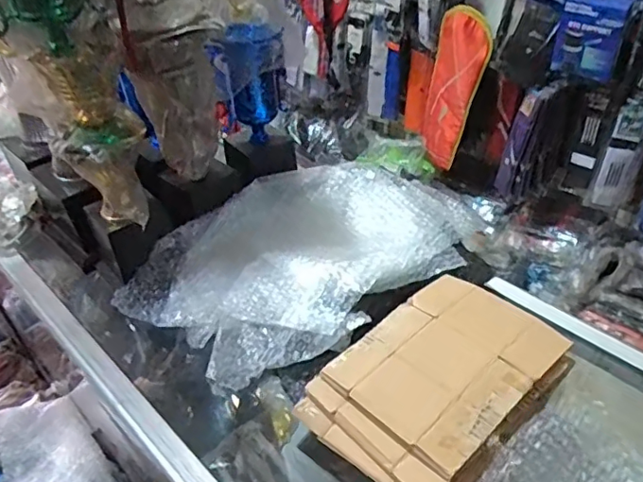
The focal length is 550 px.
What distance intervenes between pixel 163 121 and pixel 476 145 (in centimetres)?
166.2

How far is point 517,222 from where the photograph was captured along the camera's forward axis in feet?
6.824

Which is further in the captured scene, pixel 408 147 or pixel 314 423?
pixel 408 147

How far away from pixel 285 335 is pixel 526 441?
268 mm

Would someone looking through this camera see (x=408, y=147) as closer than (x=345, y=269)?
No

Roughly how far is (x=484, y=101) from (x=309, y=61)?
949mm

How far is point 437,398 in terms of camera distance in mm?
490

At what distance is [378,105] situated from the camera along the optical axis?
8.494 ft

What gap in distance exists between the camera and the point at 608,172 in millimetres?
1763

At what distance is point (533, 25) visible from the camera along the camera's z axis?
1720mm

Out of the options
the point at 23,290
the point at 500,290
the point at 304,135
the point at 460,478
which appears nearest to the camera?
the point at 460,478

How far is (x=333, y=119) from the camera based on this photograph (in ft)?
8.958

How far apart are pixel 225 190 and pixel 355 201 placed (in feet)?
0.580

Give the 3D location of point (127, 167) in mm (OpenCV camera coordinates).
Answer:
(-217, -81, 628)

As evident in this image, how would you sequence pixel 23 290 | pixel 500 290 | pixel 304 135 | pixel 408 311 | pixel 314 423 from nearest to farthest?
1. pixel 314 423
2. pixel 408 311
3. pixel 500 290
4. pixel 23 290
5. pixel 304 135

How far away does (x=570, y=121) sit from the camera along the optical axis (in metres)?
1.832

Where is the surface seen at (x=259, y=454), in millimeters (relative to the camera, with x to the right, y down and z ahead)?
(-75, 264, 668)

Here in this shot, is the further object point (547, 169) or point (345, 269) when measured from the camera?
point (547, 169)

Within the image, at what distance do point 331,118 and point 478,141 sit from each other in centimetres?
87.4

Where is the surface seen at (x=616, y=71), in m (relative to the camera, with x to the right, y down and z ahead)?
(0.930, -0.532, 1.692)

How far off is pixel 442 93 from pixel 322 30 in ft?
2.380

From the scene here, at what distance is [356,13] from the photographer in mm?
2421

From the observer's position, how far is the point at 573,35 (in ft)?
5.240
